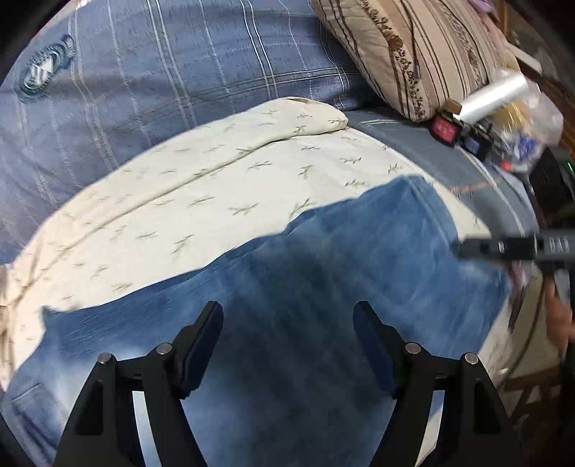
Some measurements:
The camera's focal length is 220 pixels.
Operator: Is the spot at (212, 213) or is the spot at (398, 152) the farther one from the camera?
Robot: spot at (398, 152)
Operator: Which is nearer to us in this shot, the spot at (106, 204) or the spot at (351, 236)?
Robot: spot at (351, 236)
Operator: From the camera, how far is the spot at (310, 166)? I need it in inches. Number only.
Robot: 8.9
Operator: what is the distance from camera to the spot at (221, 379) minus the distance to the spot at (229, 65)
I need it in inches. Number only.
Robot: -5.9
